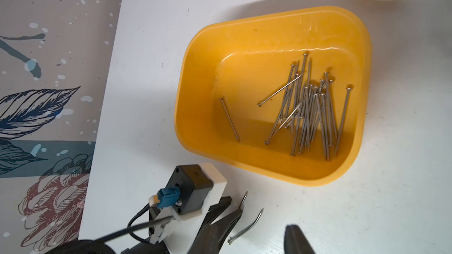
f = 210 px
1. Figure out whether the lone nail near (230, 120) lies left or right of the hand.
left
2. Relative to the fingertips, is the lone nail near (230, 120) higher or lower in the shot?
higher
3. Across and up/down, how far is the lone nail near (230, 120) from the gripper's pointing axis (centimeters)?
3.1 centimeters left, 6.8 centimeters down
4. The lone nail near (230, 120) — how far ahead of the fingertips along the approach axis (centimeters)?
22.8 centimeters
